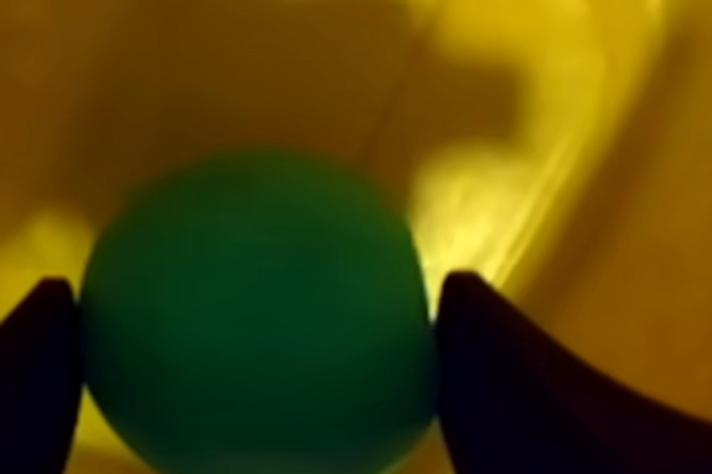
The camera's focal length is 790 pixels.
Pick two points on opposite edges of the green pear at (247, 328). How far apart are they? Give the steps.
Real span ≈ 5.6 cm
Edge pixels: (84, 328), (430, 328)
Apparent span = 430 − 84 = 346 px
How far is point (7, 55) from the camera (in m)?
0.157
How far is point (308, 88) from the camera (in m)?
0.180
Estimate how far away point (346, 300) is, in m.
0.117
